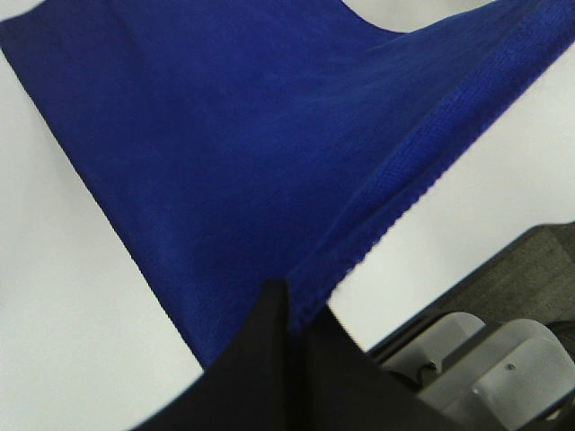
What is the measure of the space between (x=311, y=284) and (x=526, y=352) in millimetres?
707

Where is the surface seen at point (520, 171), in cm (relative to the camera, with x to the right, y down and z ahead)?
(26.5, -2.8, 50.6)

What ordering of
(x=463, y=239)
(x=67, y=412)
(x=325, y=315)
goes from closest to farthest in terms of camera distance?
(x=325, y=315)
(x=67, y=412)
(x=463, y=239)

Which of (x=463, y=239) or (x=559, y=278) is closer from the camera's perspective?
(x=463, y=239)

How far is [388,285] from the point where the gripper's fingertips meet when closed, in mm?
358

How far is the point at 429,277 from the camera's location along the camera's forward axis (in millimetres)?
465

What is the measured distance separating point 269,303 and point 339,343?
2.2 centimetres

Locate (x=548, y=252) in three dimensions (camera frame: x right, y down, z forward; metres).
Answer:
(0.961, 0.208, 1.639)

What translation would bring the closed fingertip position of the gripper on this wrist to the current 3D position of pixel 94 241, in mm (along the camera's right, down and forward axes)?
(-181, 12, 302)

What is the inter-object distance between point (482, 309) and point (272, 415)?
170.5cm

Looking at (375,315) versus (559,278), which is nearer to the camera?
(375,315)

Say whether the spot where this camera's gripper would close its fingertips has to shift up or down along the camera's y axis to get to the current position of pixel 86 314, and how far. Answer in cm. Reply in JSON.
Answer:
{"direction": "down", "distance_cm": 7.7}

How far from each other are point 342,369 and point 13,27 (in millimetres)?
510

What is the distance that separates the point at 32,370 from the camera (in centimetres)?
39.4

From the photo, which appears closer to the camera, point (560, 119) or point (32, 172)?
point (32, 172)

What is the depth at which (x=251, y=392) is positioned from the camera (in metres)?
0.068

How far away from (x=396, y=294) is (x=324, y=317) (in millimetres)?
384

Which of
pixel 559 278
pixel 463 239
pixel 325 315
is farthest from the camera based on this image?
pixel 559 278

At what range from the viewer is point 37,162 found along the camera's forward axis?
430 mm

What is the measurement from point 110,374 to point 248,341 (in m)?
0.375

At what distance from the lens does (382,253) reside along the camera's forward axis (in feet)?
1.520

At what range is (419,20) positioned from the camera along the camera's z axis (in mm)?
521

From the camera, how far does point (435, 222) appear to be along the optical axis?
18.85 inches

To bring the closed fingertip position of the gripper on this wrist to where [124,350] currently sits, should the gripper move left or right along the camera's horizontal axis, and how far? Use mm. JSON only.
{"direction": "left", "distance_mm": 147}

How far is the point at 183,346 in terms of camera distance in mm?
416

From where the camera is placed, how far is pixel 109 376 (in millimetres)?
401

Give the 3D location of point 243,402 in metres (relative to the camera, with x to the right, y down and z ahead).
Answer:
(-0.006, 0.030, 0.065)
